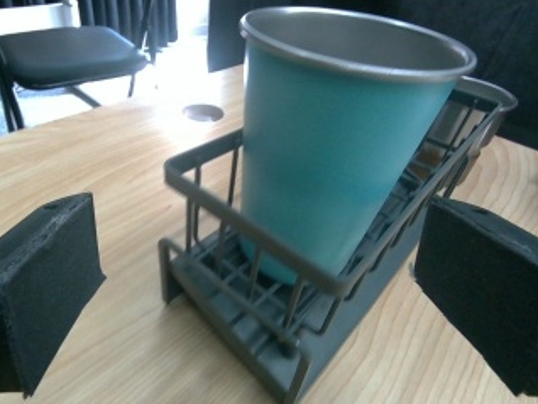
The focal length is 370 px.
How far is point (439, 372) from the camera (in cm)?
20.6
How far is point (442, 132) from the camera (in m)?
0.314
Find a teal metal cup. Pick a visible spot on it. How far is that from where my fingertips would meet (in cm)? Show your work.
Where the fingertips would meet: pixel (254, 225), depth ~ 11.4 cm
Teal metal cup: pixel (354, 73), depth ~ 10.8 cm
Forward = object depth - fingertip depth = 10.8 - 11.4 = -0.6 cm
Right of the fingertips ~ 2.9 cm
Down from the fingertips ~ -4.5 cm
Distance = sqrt(forward**2 + right**2 + down**2) = sqrt((-0.6)**2 + 2.9**2 + (-4.5)**2) = 5.4 cm
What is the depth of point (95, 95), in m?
1.827
